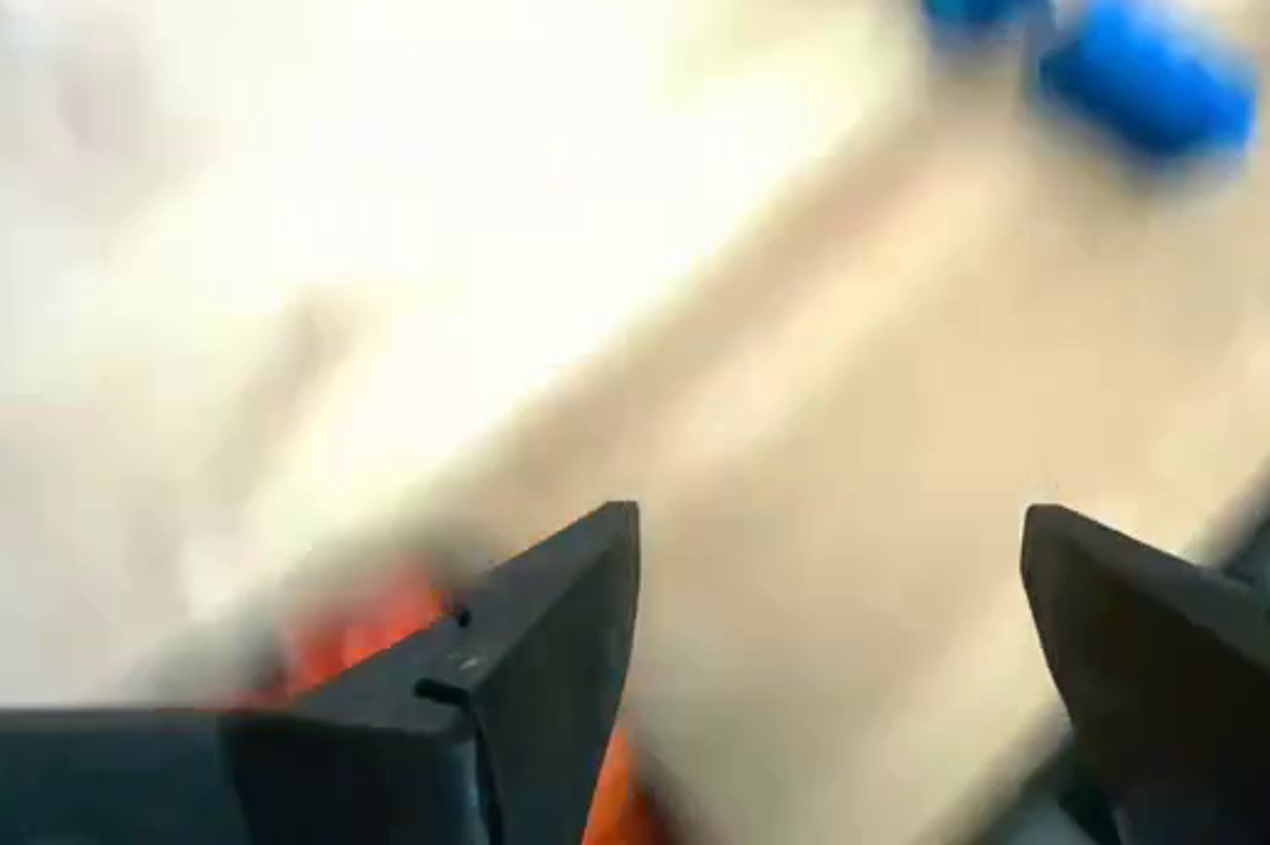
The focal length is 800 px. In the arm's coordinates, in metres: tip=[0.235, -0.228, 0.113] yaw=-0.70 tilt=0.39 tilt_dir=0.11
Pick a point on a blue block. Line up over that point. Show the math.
Blue block: at (1133, 70)
Spot straight below the gripper: (669, 449)
Gap right in the picture: about 0.133 m
Gap up in the picture: about 0.109 m
Picture right, in the arm's axes = (cos(yaw), sin(yaw)) = (cos(-0.70), sin(-0.70)) = (0.765, -0.644)
Picture up, in the arm's axes = (-sin(yaw), cos(yaw)) = (0.644, 0.765)
Move = gap right * picture right + gap up * picture up = 0.133 * (0.765, -0.644) + 0.109 * (0.644, 0.765) = (0.172, -0.002) m
Target = tip + move = (0.235, -0.228) + (0.172, -0.002) = (0.407, -0.230) m
Length of the move = sqrt(0.172^2 + (-0.002)^2) = 0.172 m
Already lined up (within 0.02 m)? 0.172 >= 0.02, so no
